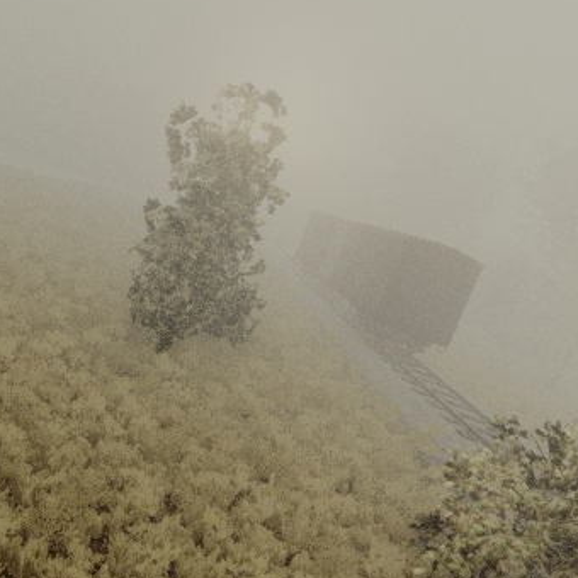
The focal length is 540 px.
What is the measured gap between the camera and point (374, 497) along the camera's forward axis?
37.2 ft

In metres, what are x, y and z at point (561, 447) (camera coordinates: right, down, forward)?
(3.73, 2.20, 8.41)

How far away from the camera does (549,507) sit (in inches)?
312

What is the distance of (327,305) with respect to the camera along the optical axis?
31.3 metres

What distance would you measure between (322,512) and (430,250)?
15434 millimetres

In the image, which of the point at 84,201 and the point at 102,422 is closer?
the point at 102,422

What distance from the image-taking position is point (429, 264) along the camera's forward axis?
23.0m

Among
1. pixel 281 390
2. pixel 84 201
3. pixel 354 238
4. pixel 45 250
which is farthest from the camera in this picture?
pixel 84 201

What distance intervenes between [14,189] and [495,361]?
3201 centimetres

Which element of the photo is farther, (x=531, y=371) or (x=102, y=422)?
(x=531, y=371)

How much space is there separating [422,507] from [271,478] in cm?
308

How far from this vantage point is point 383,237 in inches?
989

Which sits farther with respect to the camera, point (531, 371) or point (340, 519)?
point (531, 371)

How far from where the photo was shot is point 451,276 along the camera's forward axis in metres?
23.3

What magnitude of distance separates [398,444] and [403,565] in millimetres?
5940

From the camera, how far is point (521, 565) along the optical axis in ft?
25.2

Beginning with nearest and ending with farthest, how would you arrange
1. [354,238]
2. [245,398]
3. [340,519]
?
[340,519], [245,398], [354,238]
